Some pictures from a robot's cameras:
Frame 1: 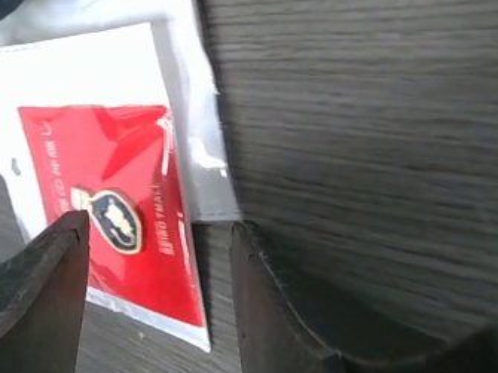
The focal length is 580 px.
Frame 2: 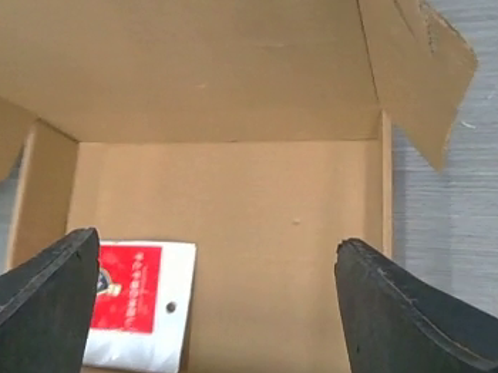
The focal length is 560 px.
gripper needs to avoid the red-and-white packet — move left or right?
Right.
